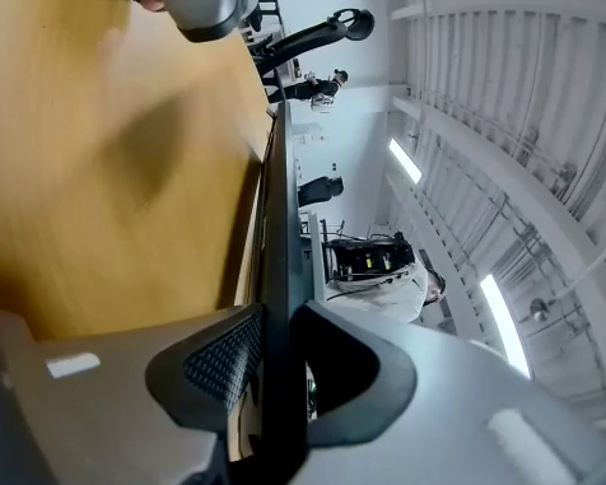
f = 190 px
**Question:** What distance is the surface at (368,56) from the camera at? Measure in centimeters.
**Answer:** 253.1cm

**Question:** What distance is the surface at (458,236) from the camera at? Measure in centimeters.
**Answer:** 260.1cm

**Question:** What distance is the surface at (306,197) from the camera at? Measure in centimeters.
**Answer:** 220.1cm

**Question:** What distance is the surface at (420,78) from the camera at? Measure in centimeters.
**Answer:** 237.8cm

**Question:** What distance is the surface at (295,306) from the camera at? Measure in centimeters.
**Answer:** 10.9cm

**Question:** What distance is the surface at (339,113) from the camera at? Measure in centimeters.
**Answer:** 339.9cm

